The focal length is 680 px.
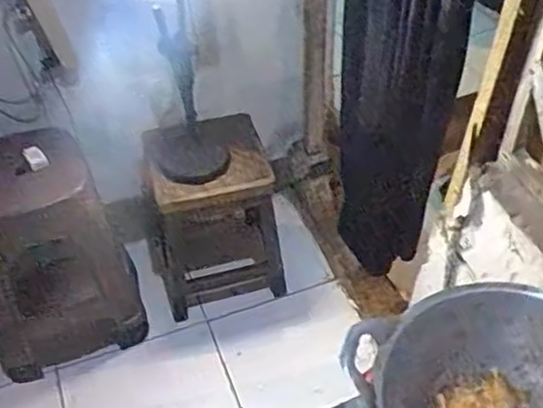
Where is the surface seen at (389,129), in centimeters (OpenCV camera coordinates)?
(34.9, -22.2, 198.6)

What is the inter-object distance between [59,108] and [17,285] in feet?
1.624

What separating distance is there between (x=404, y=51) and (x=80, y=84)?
0.795m

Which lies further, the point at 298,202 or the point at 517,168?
the point at 298,202

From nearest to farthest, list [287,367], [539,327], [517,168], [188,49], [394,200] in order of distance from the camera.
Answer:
[539,327] < [517,168] < [188,49] < [287,367] < [394,200]

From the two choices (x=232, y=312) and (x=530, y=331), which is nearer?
(x=530, y=331)

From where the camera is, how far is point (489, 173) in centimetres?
118.8

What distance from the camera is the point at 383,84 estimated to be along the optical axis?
6.113 ft

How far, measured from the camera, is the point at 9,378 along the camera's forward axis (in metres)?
1.830

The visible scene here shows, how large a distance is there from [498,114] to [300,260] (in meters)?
1.142

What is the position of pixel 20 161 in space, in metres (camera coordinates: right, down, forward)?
(-0.589, -0.099, 1.624)

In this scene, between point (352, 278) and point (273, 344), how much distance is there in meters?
0.326

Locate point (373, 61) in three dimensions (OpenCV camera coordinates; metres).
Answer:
(0.278, -0.388, 1.831)

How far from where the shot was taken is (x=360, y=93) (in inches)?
78.22

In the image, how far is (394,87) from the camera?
6.030 feet

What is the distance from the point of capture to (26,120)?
5.542 feet

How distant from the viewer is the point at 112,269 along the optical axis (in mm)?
1903

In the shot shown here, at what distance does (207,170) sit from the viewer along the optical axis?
1727 millimetres

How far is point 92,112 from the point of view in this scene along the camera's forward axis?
66.81 inches

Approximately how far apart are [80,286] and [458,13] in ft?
3.941

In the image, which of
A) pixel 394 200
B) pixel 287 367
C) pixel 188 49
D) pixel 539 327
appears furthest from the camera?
pixel 394 200

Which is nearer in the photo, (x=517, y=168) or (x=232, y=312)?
(x=517, y=168)

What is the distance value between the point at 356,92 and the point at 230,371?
2.881ft
